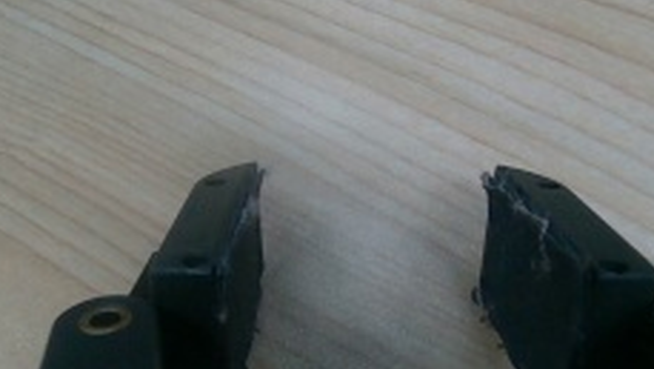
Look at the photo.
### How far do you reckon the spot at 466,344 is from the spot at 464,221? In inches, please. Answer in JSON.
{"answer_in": 0.9}

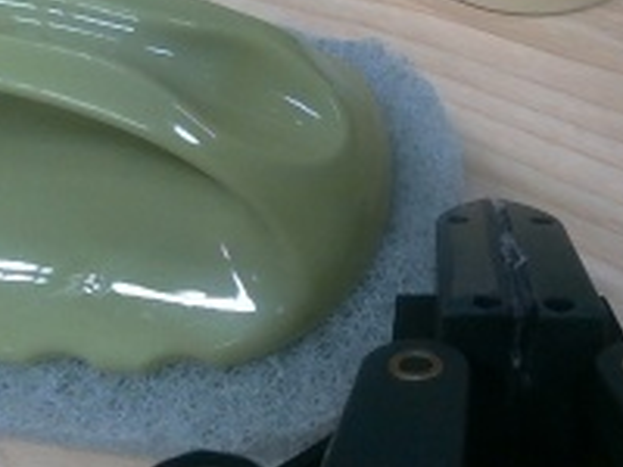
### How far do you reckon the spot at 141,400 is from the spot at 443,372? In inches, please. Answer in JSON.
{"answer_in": 1.8}

